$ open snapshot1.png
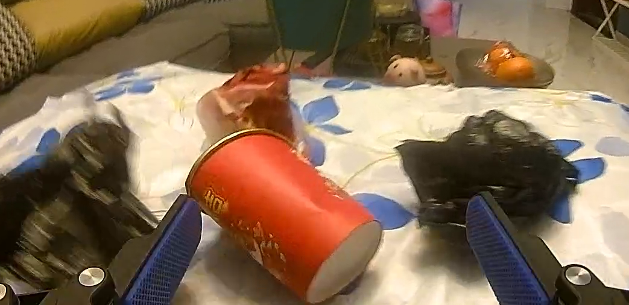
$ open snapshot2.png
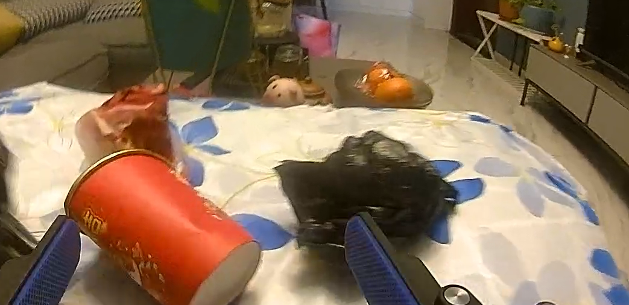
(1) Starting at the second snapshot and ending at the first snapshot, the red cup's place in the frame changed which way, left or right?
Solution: Right.
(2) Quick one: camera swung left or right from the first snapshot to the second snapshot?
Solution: Right.
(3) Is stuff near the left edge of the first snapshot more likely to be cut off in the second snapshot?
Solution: Yes.
